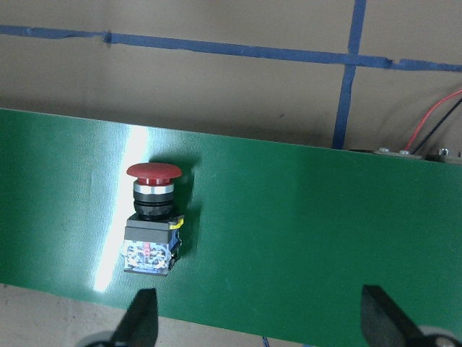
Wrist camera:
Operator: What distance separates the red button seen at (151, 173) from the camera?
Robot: Estimated at 23.9 cm.
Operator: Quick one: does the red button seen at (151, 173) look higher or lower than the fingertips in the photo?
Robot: In the photo, the red button seen at (151, 173) appears higher than the fingertips.
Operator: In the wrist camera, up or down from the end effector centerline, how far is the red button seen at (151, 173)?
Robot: It's 4.8 cm up.
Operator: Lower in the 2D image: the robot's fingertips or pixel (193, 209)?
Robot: In the 2D image, the robot's fingertips appear lower than pixel (193, 209).
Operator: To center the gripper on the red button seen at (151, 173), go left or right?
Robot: Left, I think.
